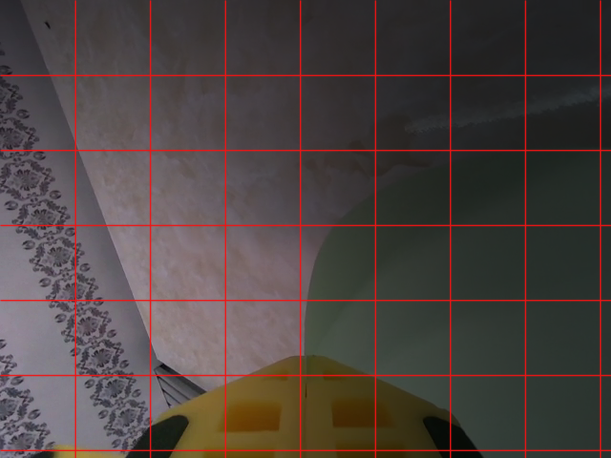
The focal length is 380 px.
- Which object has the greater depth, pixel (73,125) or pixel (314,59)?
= pixel (73,125)
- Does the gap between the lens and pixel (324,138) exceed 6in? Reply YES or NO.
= YES.
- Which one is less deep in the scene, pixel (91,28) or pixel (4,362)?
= pixel (91,28)
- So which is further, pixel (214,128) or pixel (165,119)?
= pixel (165,119)
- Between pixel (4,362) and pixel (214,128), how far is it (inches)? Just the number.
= 19.9
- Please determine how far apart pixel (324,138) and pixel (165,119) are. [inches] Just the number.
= 7.1
